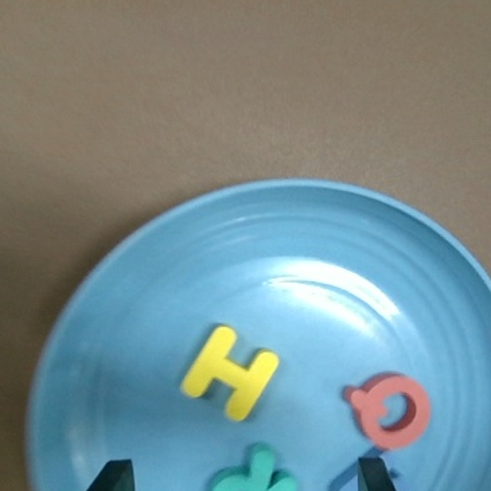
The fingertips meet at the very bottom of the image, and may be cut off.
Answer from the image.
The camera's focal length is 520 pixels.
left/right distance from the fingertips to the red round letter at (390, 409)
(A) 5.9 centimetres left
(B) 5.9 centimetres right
(B)
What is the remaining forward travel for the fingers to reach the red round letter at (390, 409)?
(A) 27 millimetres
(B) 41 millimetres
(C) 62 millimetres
(C)
